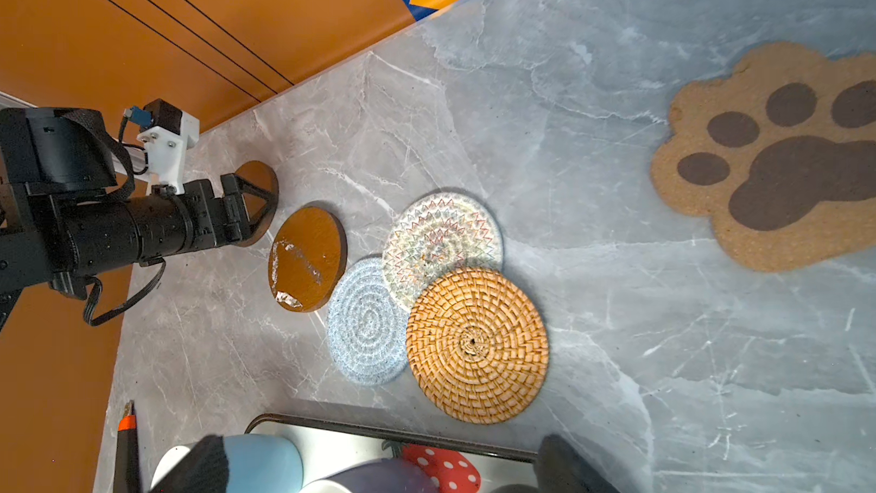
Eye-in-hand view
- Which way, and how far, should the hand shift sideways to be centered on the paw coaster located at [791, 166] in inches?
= 9.0 to the right
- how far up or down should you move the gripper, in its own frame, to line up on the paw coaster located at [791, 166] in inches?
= 1.3 up
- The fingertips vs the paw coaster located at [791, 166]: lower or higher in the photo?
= lower
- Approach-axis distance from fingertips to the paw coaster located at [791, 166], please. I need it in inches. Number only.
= 5.3
